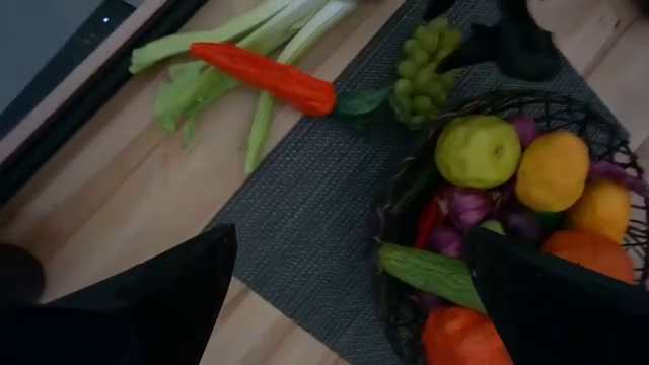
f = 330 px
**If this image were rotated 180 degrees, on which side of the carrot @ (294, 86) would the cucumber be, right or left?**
Left

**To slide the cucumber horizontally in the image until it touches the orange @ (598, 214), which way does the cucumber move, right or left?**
Right

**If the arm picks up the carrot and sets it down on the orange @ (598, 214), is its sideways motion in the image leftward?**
No

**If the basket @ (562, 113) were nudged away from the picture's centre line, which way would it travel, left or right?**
Right

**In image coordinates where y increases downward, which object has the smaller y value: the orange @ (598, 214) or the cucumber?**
The orange

